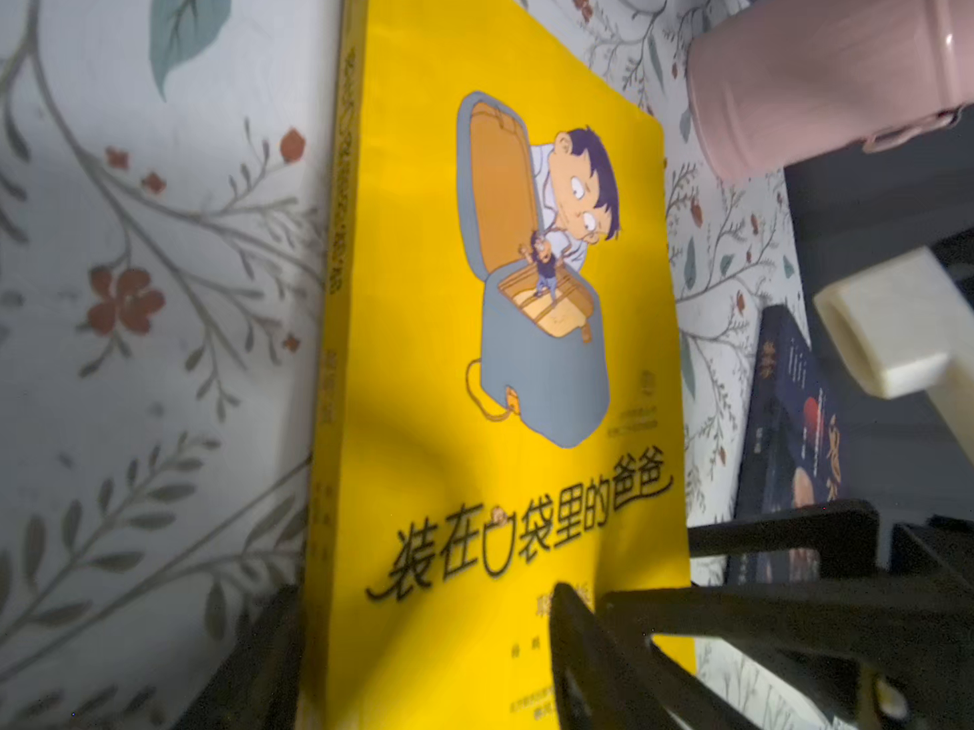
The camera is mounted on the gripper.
The side-to-side move that centers the gripper on the dark book located at (790, 465) is 23.0 cm right.
Measured at the fingertips, my distance to the bright yellow paperback book located at (500, 468) is 3.6 cm.
The fingertips would come level with the dark book located at (790, 465) after a forward move of 15.8 cm.
